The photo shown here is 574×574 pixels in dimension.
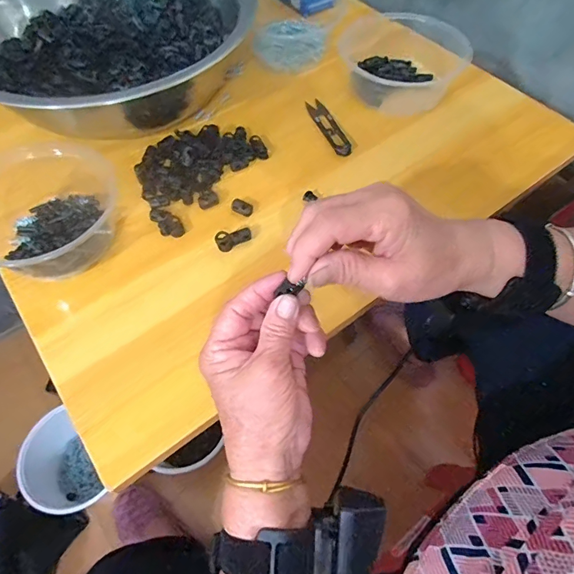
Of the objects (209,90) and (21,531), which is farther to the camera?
(21,531)

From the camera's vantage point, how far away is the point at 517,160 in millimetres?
470

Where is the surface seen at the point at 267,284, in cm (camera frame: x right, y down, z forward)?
(-1.2, -0.1, 27.3)

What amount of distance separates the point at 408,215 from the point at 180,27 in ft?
1.51

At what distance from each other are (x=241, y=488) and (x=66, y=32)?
591 millimetres

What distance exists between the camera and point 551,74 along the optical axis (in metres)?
0.81

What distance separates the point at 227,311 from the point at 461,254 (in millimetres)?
146

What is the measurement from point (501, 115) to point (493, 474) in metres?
0.39

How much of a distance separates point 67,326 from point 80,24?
1.408 ft

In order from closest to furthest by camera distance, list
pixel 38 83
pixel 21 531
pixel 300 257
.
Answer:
pixel 300 257 → pixel 38 83 → pixel 21 531

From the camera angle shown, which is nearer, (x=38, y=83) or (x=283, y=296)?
(x=283, y=296)

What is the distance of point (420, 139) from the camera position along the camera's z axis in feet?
1.68

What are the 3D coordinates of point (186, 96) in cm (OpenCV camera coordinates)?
(-11.2, -21.3, 47.4)

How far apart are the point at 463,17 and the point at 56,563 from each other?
1.25 m

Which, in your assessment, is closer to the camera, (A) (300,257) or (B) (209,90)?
(A) (300,257)

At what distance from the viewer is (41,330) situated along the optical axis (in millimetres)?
353

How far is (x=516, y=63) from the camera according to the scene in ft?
2.76

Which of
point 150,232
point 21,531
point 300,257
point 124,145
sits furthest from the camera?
point 21,531

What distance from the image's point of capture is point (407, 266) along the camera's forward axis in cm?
24.2

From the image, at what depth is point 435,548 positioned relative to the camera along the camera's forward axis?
11.11 inches

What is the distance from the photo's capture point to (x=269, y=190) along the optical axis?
43.9cm

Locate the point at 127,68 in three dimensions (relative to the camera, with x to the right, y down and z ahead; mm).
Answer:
(-197, -270, 526)

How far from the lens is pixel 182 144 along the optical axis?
459 mm
